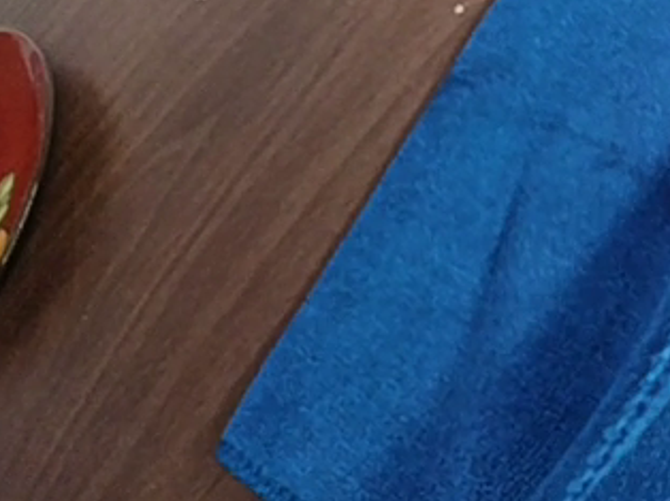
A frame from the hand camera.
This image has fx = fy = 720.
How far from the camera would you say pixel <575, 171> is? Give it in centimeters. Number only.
17.9

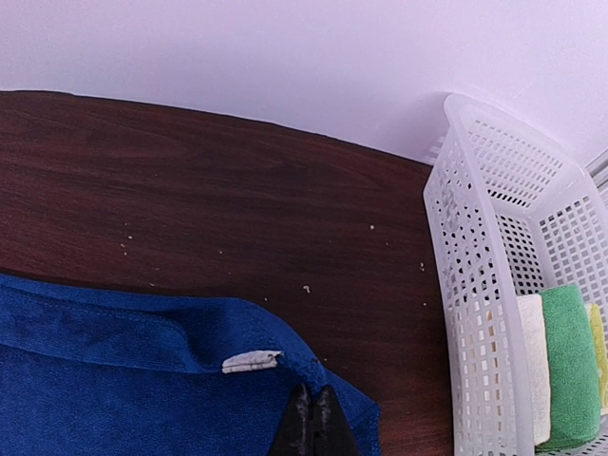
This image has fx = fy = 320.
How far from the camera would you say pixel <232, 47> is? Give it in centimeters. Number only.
23.4

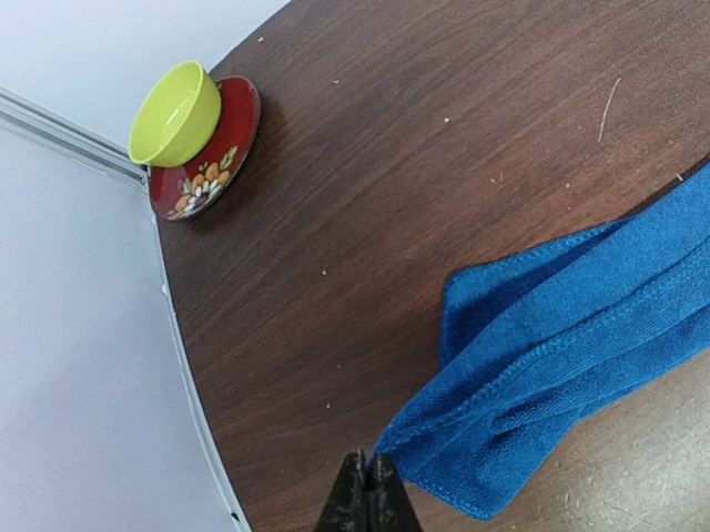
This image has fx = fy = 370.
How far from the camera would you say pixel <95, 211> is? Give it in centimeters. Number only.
35.3

